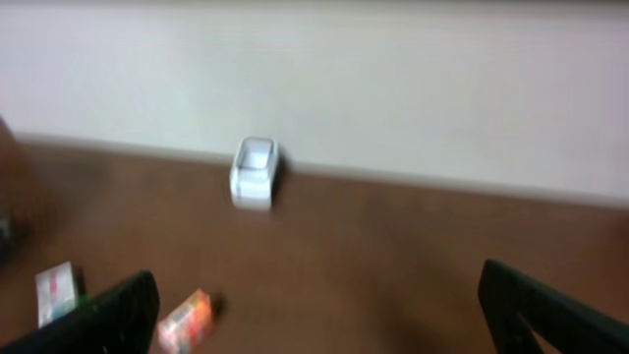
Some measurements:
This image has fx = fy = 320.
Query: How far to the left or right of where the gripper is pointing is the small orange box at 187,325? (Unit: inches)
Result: 6.9 in to the left
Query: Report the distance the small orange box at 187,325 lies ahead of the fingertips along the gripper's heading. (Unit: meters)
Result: 0.242 m
